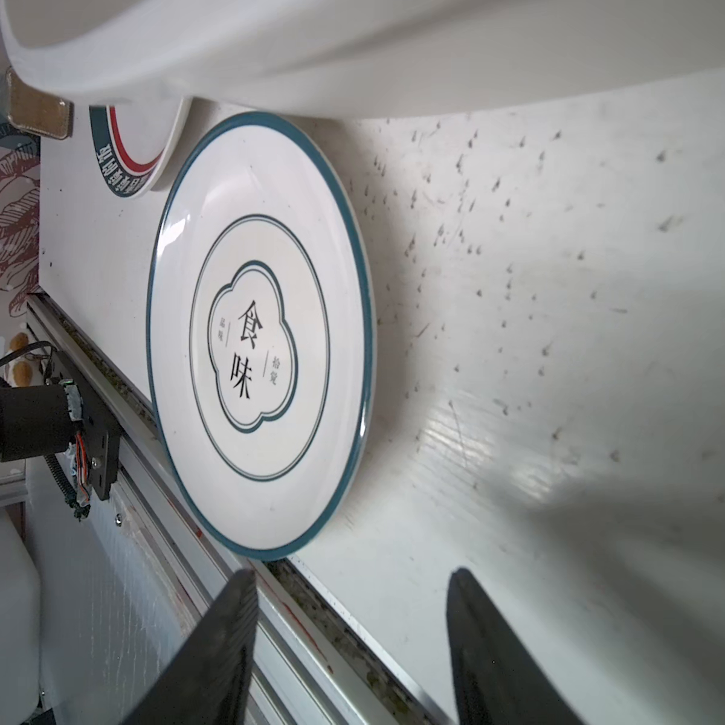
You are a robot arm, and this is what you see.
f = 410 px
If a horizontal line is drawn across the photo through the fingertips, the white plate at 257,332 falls above it.
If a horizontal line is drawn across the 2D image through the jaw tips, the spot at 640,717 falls below it.
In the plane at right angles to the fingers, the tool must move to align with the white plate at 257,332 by 44 mm to the left and 14 mm up.
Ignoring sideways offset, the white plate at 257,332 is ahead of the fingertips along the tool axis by 110 mm.
